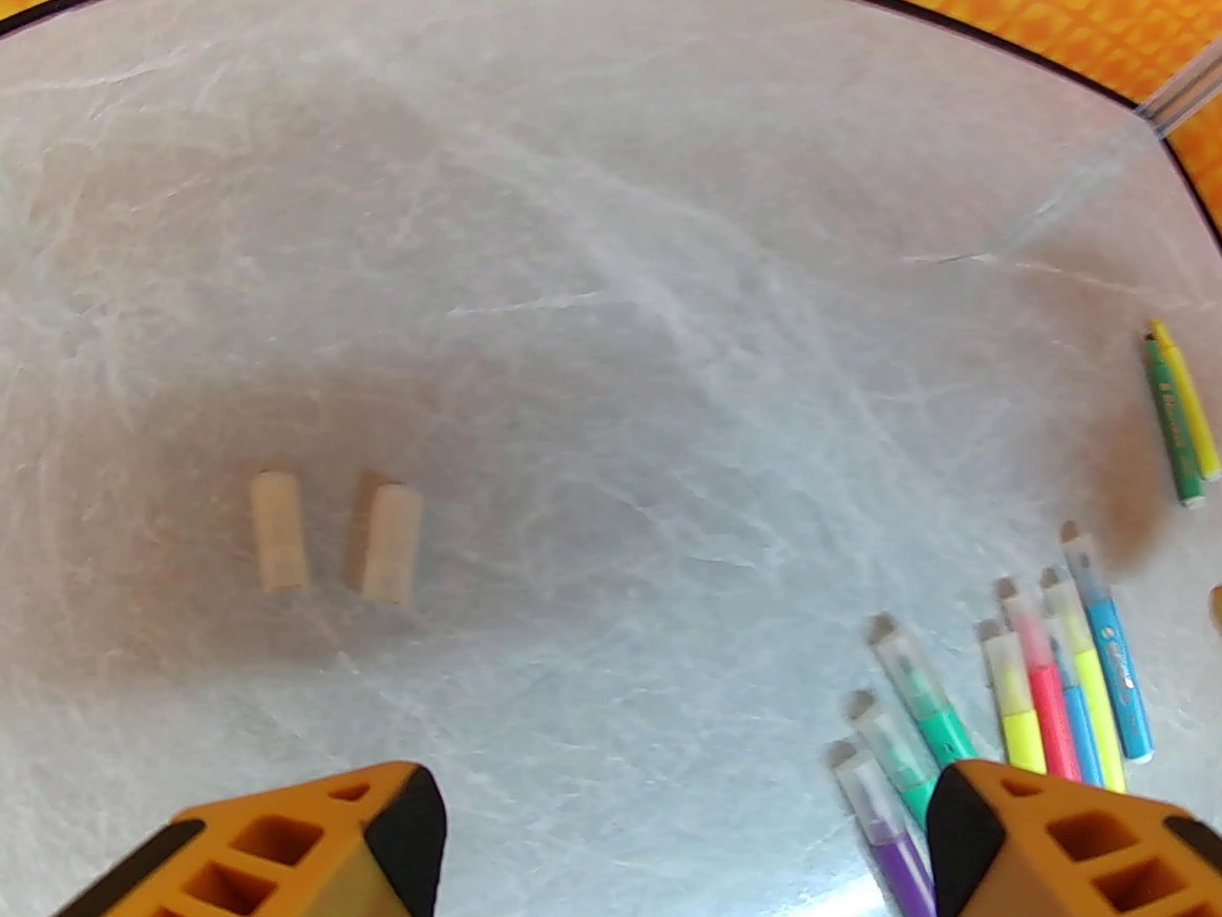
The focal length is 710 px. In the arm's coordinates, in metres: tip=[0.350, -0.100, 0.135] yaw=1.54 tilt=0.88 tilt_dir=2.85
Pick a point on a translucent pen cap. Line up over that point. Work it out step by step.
Translucent pen cap: pixel (903, 659)
Spot straight below the gripper: (514, 731)
Error right in the image: about 0.142 m
Error up in the image: about 0.022 m
Image right, in the arm's axes = (cos(yaw), sin(yaw)) = (cos(1.54), sin(1.54)) = (0.031, 1.000)
Image up, in the arm's axes = (-sin(yaw), cos(yaw)) = (-1.000, 0.031)
Move = error right * image right + error up * image up = 0.142 * (0.031, 1.000) + 0.022 * (-1.000, 0.031) = (-0.018, 0.143) m
New position = tip + move = (0.350, -0.100) + (-0.018, 0.143) = (0.332, 0.043) m
Length of the move = sqrt((-0.018)^2 + 0.143^2) = 0.144 m
Lined up before moving (within 0.02 m)? 0.144 >= 0.02, so no
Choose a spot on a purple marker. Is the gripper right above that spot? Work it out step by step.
Purple marker: pixel (893, 849)
Spot straight below the gripper: (514, 731)
Error right in the image: about 0.138 m
Error up in the image: about -0.054 m
Image right, in the arm's axes = (cos(yaw), sin(yaw)) = (cos(1.54), sin(1.54)) = (0.031, 1.000)
Image up, in the arm's axes = (-sin(yaw), cos(yaw)) = (-1.000, 0.031)
Move = error right * image right + error up * image up = 0.138 * (0.031, 1.000) + (-0.054) * (-1.000, 0.031) = (0.058, 0.136) m
New position = tip + move = (0.350, -0.100) + (0.058, 0.136) = (0.408, 0.036) m
Length of the move = sqrt(0.058^2 + 0.136^2) = 0.148 m
Lined up (within 0.02 m)? 0.148 >= 0.02, so no
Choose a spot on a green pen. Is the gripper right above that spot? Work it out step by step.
Green pen: pixel (1159, 375)
Spot straight below the gripper: (514, 731)
Error right in the image: about 0.395 m
Error up in the image: about 0.184 m
Image right, in the arm's axes = (cos(yaw), sin(yaw)) = (cos(1.54), sin(1.54)) = (0.031, 1.000)
Image up, in the arm's axes = (-sin(yaw), cos(yaw)) = (-1.000, 0.031)
Move = error right * image right + error up * image up = 0.395 * (0.031, 1.000) + 0.184 * (-1.000, 0.031) = (-0.172, 0.401) m
New position = tip + move = (0.350, -0.100) + (-0.172, 0.401) = (0.178, 0.301) m
Length of the move = sqrt((-0.172)^2 + 0.401^2) = 0.436 m
Lined up (within 0.02 m)? 0.436 >= 0.02, so no
